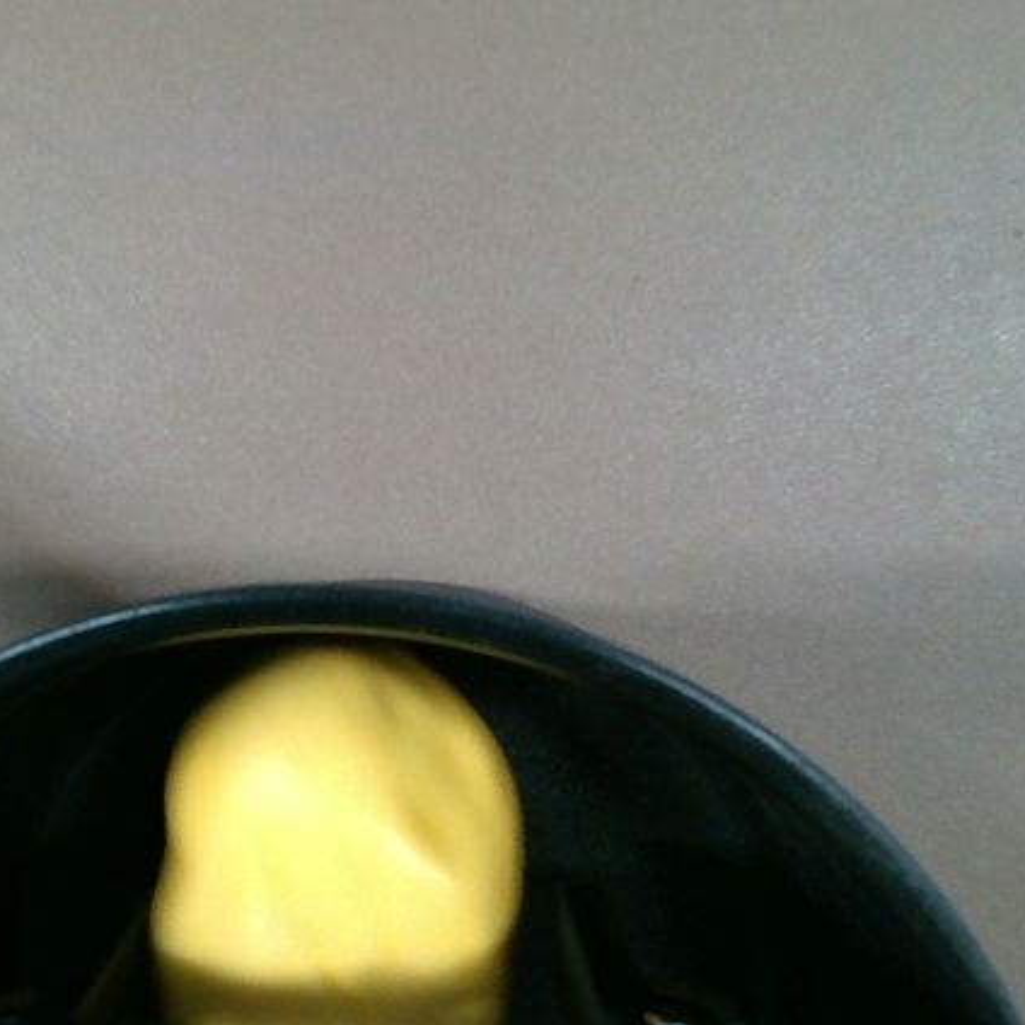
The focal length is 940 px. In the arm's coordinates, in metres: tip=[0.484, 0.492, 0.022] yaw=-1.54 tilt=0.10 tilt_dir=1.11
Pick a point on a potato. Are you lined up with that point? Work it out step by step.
Potato: pixel (339, 907)
Going straight down, the gripper lands at: (360, 924)
Offset right in the image ≈ 0.003 m
Offset up in the image ≈ 0.017 m
Image right, in the arm's axes = (cos(yaw), sin(yaw)) = (cos(-1.54), sin(-1.54)) = (0.031, -1.000)
Image up, in the arm's axes = (-sin(yaw), cos(yaw)) = (1.000, 0.031)
Move = offset right · image right + offset up · image up = 0.003 · (0.031, -1.000) + 0.017 · (1.000, 0.031) = (0.017, -0.002) m
Target = tip + move = (0.484, 0.492) + (0.017, -0.002) = (0.501, 0.490) m
Distance to move = √(0.017² + (-0.002)²) = 0.017 m
Lined up (within 0.02 m)? 0.017 < 0.02, so yes
